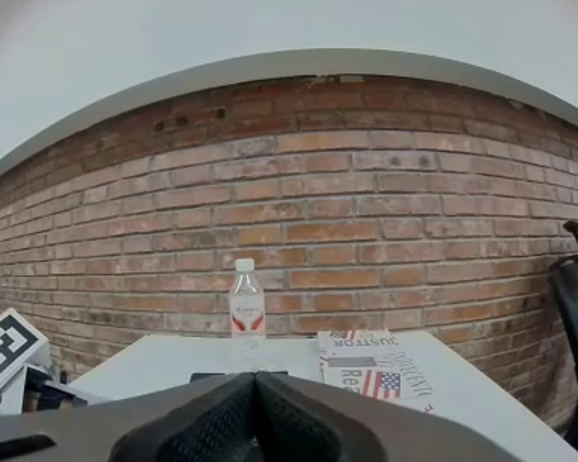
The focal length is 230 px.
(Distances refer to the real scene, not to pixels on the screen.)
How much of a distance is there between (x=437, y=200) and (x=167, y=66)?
75.8cm

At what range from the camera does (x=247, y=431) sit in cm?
8.2

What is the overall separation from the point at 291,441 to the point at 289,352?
45.9 centimetres

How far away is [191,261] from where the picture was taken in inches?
22.63

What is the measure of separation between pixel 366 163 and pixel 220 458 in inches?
24.64

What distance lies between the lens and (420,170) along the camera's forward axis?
1.901 ft

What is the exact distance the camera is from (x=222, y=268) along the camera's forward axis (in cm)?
57.2

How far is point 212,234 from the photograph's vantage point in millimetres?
578

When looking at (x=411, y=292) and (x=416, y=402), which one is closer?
(x=416, y=402)

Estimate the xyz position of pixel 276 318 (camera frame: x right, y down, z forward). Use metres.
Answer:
(-0.030, 0.226, 0.562)

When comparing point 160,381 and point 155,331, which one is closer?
point 160,381

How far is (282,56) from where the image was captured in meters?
0.471

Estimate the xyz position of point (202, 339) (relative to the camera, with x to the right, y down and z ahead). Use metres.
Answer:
(-0.234, 0.297, 0.548)

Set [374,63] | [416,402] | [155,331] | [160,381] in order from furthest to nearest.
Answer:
[155,331], [374,63], [160,381], [416,402]

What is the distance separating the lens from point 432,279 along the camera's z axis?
56.1cm

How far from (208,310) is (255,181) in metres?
0.370

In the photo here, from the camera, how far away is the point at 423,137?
0.583m

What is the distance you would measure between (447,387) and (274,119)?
69.8 centimetres

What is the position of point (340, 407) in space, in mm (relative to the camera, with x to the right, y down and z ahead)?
(21, 64, 70)

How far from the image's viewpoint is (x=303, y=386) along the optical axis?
0.089 m

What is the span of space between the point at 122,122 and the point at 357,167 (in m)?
0.734

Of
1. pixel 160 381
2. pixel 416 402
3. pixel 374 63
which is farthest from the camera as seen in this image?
pixel 374 63
